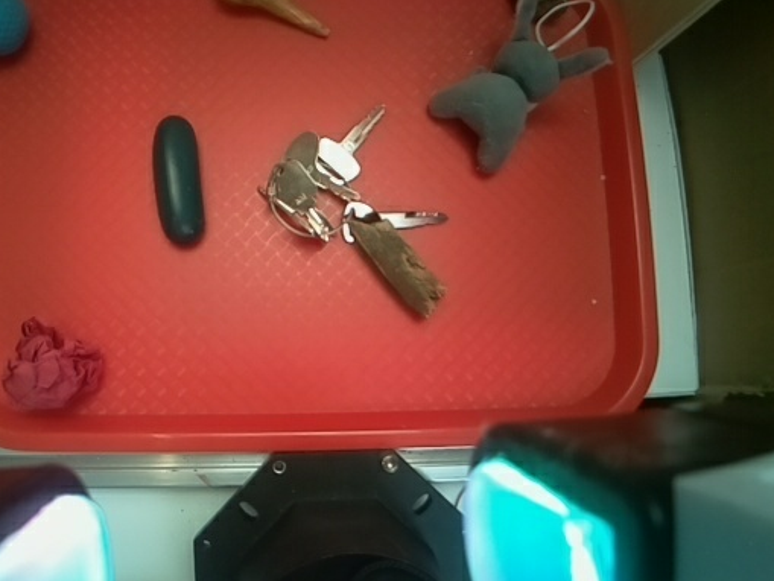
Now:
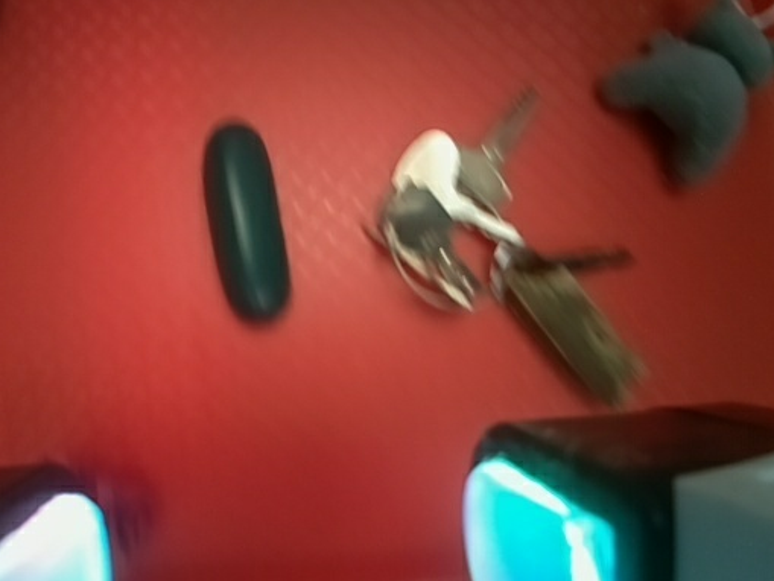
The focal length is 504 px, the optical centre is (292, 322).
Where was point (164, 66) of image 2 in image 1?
[137, 82]
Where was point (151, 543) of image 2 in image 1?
[98, 396]
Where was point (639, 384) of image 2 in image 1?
[449, 306]
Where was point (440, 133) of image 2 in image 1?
[312, 131]
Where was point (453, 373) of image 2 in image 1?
[315, 289]
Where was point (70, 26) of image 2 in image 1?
[79, 54]
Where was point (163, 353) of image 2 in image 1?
[119, 265]
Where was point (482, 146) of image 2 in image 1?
[343, 142]
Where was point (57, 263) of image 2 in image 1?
[55, 203]
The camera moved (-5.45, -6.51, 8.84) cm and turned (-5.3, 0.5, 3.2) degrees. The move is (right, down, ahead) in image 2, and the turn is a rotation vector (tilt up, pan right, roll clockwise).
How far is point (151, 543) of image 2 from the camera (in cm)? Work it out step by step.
In image 1: (98, 396)
Lens distortion: small
Corrected for the turn = (98, 396) rotated by (5.3, -0.5, -3.2) degrees = (98, 360)
Shift in y = 360 − 543 = -183 px
Pixels from centre = 360 − 322 = 38 px
Depth = (focal length × move down − pixels from centre × move ahead) ÷ shift = (504 × (-6.51) − 38 × 8.84) ÷ (-183) = (-3281.04 − 335.92) ÷ (-183) = -3616.96 ÷ (-183) = 19.8 cm
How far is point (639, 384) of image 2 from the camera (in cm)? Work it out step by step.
In image 1: (449, 306)
Lens distortion: too large to triangulate
Estimated depth ≈ 19.6 cm
